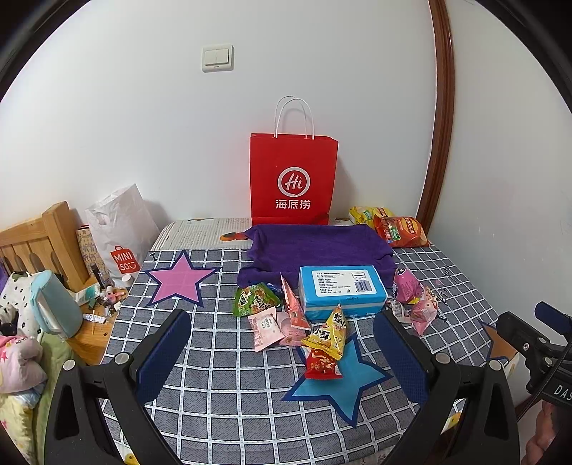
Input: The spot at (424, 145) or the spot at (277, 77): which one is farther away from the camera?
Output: The spot at (424, 145)
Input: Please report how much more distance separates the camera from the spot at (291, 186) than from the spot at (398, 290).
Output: 0.163 m
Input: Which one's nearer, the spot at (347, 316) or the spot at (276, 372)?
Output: The spot at (276, 372)
